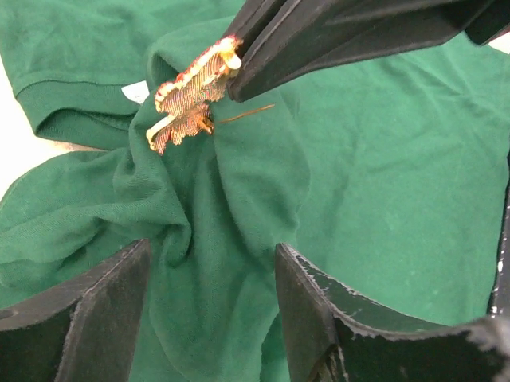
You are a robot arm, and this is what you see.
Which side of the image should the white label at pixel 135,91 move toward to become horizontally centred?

Right.

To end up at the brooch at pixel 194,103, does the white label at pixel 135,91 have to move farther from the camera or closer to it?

Closer.

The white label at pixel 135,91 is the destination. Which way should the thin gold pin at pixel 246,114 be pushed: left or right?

Left.

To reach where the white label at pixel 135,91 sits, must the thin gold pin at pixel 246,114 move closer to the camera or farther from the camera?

Farther.

